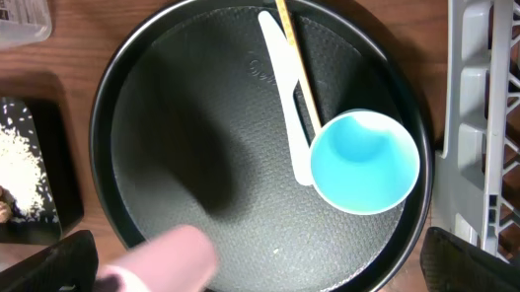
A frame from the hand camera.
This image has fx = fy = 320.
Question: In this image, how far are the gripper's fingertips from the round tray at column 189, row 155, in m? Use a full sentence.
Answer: The Euclidean distance from the gripper fingertips to the round tray at column 189, row 155 is 0.274 m.

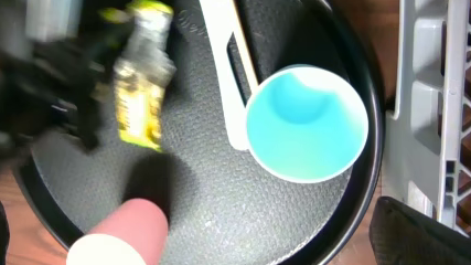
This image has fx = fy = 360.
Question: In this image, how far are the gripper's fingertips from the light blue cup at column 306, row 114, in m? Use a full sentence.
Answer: The Euclidean distance from the gripper fingertips to the light blue cup at column 306, row 114 is 0.223 m.

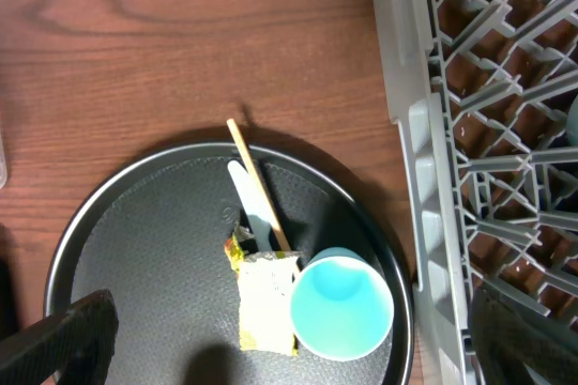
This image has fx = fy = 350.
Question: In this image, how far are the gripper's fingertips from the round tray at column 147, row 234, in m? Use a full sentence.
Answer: The Euclidean distance from the gripper fingertips to the round tray at column 147, row 234 is 0.296 m.

